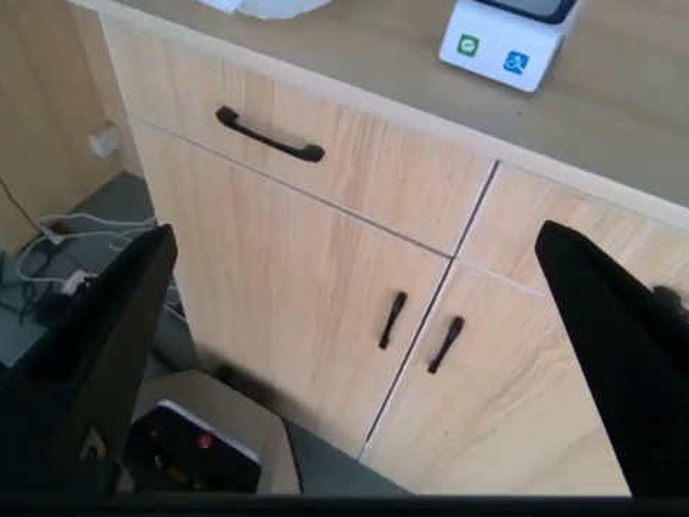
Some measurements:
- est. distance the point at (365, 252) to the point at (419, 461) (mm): 589
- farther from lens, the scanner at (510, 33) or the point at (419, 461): point at (419, 461)
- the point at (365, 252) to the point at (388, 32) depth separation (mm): 88
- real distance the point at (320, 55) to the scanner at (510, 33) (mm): 164
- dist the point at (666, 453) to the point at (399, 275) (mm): 486
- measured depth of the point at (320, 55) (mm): 434
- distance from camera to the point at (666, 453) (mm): 79
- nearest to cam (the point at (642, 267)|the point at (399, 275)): point at (642, 267)
